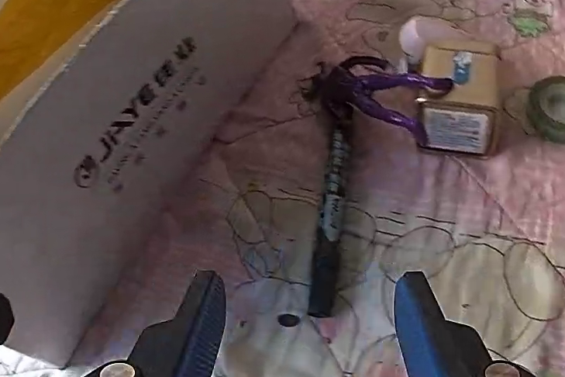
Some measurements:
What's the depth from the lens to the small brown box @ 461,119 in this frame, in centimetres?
about 24.4 cm

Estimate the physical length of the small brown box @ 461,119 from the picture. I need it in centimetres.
about 6.5 cm

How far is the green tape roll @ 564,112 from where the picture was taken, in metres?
about 0.265 m

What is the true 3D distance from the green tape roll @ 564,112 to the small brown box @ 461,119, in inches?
about 3.2 in

